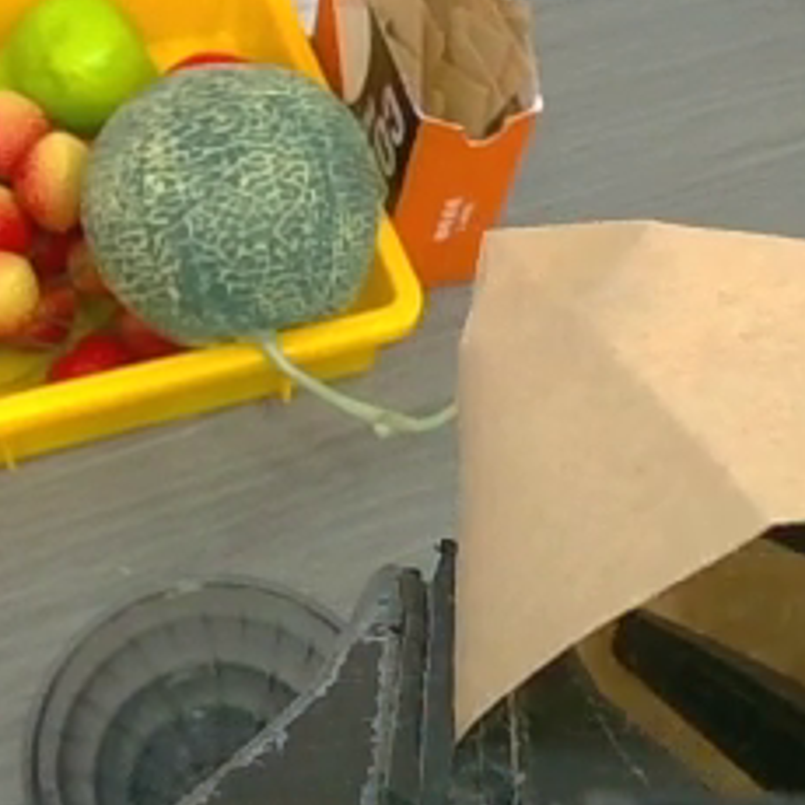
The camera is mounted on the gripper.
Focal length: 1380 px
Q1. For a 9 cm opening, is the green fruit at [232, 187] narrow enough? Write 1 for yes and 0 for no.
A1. 0

